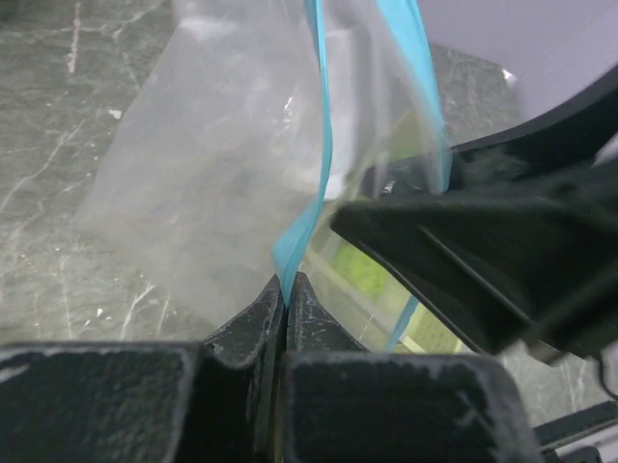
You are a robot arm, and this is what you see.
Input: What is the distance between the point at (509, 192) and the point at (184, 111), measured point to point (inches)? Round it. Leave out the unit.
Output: 16
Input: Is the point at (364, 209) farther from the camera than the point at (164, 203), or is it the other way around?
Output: point at (164, 203)
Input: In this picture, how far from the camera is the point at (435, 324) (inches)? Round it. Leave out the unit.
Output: 18
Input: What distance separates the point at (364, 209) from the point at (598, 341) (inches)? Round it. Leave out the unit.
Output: 4
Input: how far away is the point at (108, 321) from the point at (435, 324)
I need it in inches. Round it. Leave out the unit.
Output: 14
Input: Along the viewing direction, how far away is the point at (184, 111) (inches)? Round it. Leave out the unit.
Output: 18
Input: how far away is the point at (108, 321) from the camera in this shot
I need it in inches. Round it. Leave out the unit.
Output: 14
